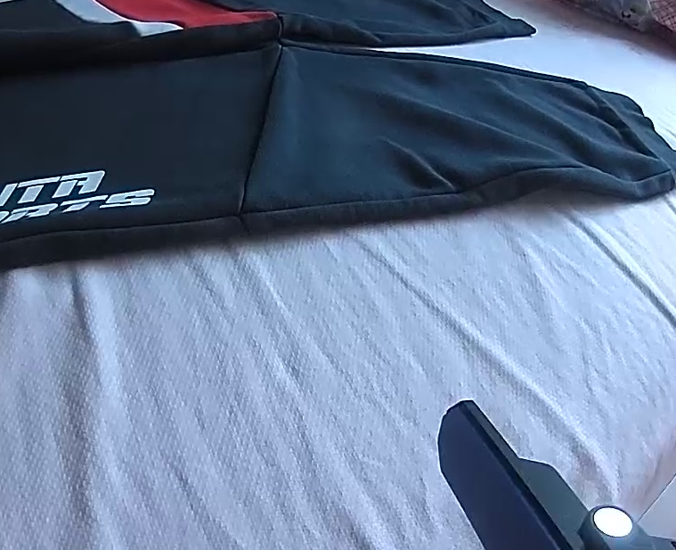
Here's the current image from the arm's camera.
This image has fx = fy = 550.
1. Please tell me the depth of point (110, 423) as seen from the camera. (in mm) No need to be exact.
about 172 mm
2. Distance of point (14, 354) relative to point (239, 216), in mm? No need to be exact.
about 112 mm
3. how far between point (56, 332) and point (156, 381)
(in mm) No need to be exact.
about 46 mm
4. Tell me the distance between the camera and point (239, 216). (in mm) No need to be exact.
about 238 mm
